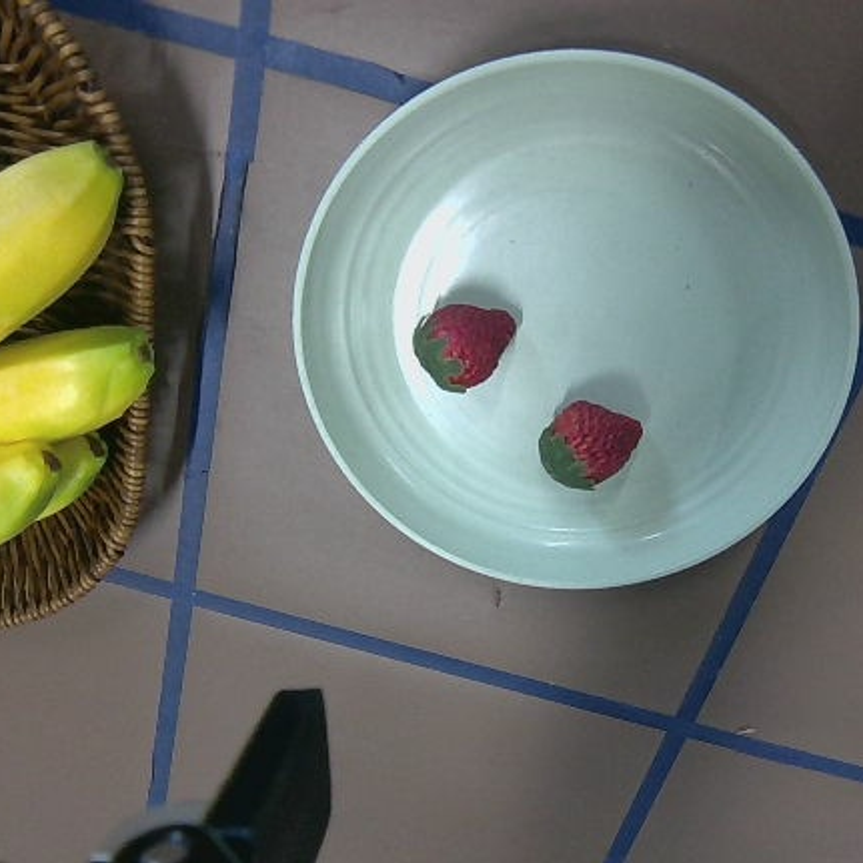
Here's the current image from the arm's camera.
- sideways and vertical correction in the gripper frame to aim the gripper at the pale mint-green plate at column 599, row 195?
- Shift 1cm right and 10cm up.
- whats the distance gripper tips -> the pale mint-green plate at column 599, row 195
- That's about 21cm.
